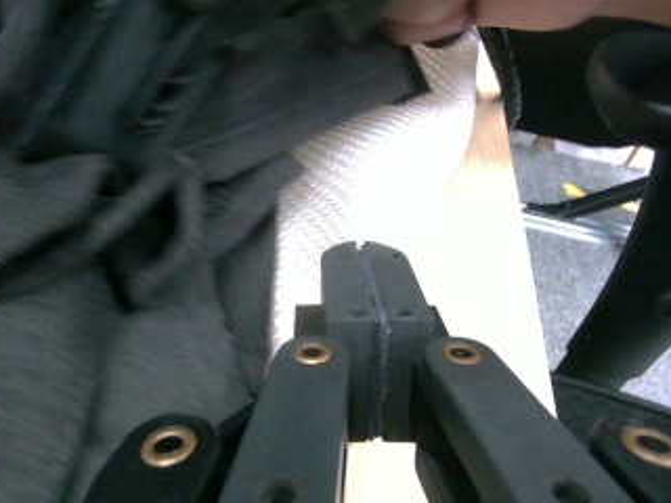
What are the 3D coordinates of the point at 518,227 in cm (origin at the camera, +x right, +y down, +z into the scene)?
(7.9, -1.0, 19.9)

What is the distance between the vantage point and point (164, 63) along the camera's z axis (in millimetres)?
119

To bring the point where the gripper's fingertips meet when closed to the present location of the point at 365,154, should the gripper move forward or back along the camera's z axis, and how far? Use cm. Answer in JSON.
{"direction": "forward", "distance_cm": 5.2}

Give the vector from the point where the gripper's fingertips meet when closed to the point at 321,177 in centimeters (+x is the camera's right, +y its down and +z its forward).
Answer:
(-1.0, -3.3, 4.8)

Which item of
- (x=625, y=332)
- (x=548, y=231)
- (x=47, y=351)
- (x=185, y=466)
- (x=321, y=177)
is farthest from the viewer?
(x=548, y=231)

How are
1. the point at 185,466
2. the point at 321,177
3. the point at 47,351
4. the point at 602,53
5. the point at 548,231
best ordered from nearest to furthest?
1. the point at 185,466
2. the point at 47,351
3. the point at 321,177
4. the point at 602,53
5. the point at 548,231

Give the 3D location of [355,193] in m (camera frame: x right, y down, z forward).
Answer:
(0.007, -0.020, 0.162)

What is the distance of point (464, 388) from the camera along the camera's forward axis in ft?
0.212

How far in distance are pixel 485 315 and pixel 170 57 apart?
0.431 ft

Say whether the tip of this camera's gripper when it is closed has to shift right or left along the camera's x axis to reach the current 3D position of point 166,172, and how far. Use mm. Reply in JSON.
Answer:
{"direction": "left", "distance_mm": 55}

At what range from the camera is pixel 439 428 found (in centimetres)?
7.0

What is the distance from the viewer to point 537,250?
1.510 metres

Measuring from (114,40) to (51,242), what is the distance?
57 millimetres

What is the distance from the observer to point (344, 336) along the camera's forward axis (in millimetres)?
82

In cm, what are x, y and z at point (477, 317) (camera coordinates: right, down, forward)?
(5.0, 2.4, 16.4)

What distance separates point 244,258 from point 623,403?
355 millimetres

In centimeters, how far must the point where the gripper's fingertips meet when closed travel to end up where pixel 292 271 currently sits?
3.4

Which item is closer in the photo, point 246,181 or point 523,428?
point 523,428

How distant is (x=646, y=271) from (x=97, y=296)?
0.341 metres

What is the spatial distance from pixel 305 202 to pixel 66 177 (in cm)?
7.4

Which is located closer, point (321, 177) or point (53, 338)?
point (53, 338)

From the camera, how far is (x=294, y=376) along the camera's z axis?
0.220ft

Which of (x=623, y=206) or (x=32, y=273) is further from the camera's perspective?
(x=623, y=206)

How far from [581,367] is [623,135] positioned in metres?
0.259

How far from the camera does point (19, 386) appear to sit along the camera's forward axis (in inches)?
4.24

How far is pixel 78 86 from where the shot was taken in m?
0.116

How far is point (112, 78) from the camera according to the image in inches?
4.62
